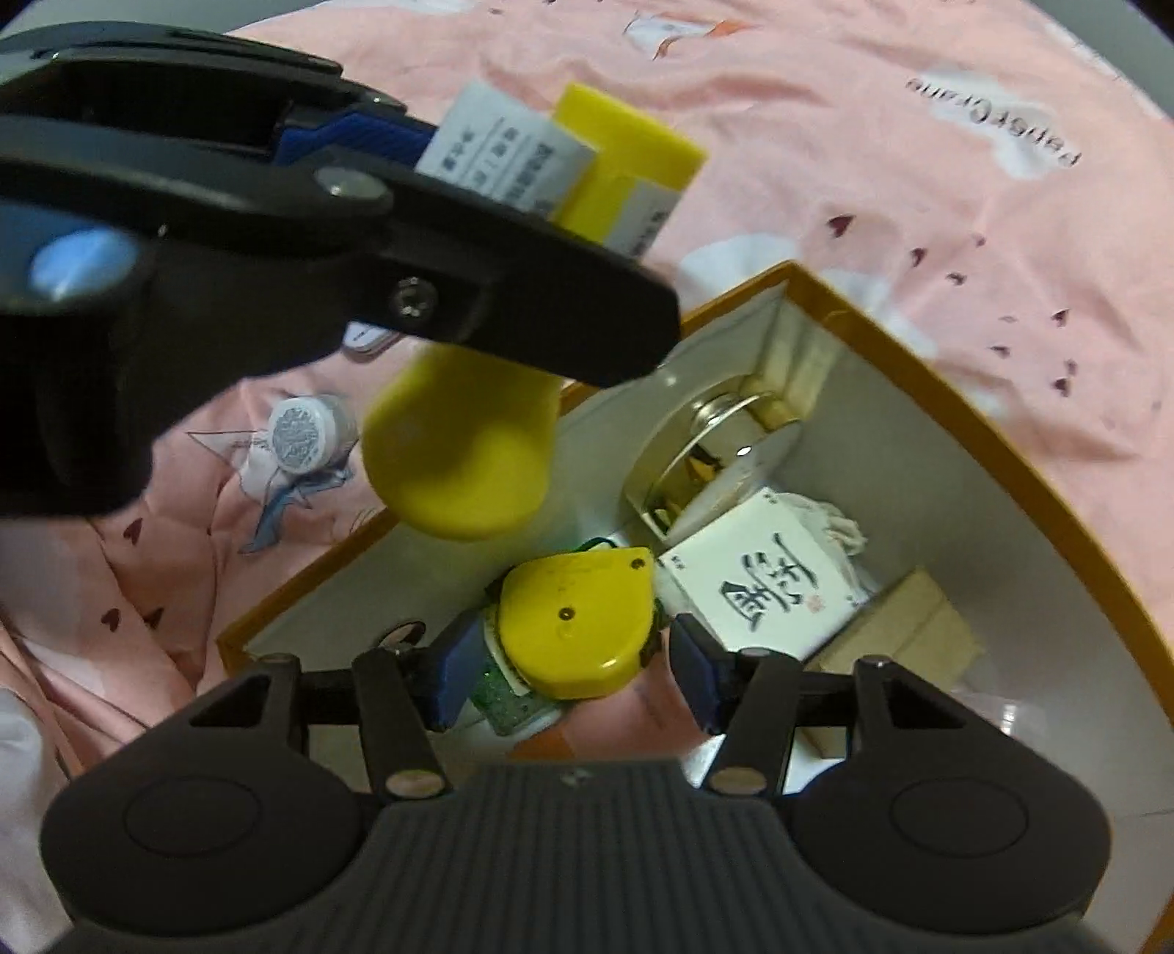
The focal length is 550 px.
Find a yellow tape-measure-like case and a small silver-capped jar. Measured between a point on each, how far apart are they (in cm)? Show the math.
Yellow tape-measure-like case: pixel (580, 621), depth ≈ 17.3 cm
Small silver-capped jar: pixel (305, 434), depth ≈ 25.9 cm
Gap in the image plane ≈ 15.9 cm
Depth gap = 25.9 − 17.3 = 8.6 cm
Distance = √(gap in the image plane² + depth gap²) = √(15.9² + 8.6²) = 18.1 cm
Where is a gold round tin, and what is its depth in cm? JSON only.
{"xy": [723, 441], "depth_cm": 18.9}
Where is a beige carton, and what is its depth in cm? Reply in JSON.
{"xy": [896, 632], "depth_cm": 16.6}
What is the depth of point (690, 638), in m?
0.117
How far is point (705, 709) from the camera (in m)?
0.100
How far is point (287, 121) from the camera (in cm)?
6.1
